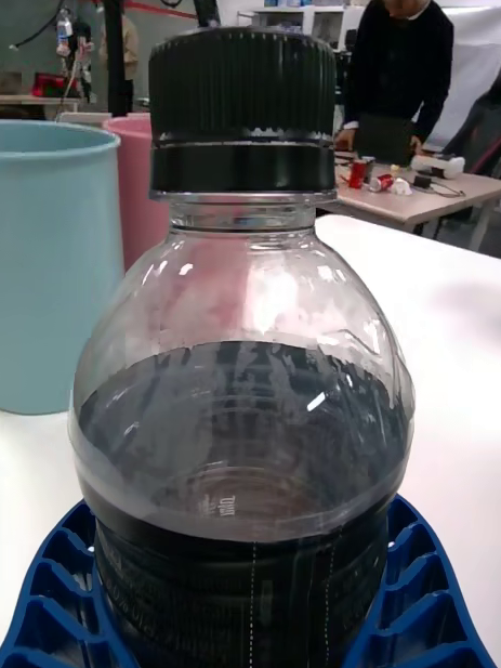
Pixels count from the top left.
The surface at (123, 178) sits 400 mm from the camera.
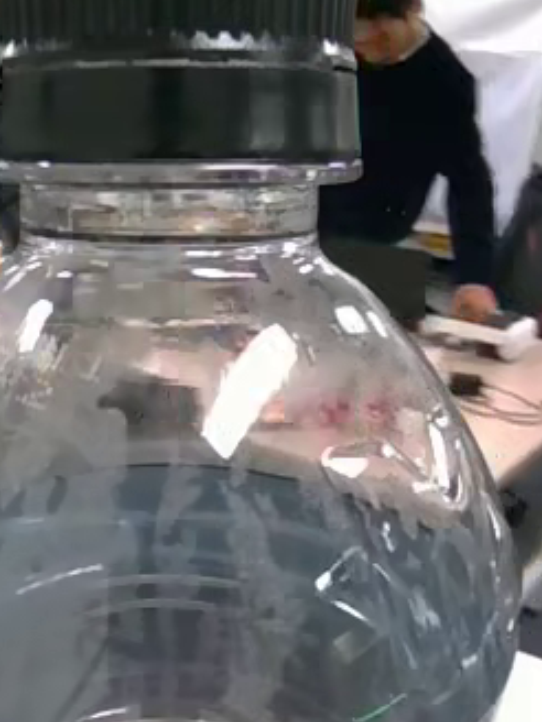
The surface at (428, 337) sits 2278 mm from the camera.
